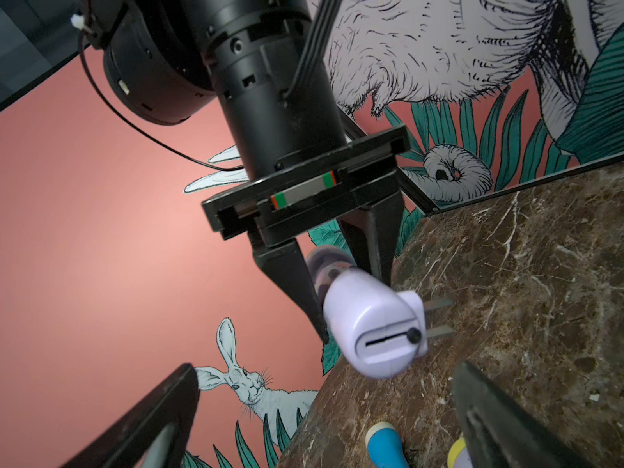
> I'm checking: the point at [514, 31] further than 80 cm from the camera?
no
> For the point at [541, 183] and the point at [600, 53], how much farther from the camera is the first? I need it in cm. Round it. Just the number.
11
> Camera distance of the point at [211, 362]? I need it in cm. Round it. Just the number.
63
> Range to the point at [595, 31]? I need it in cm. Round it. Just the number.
33
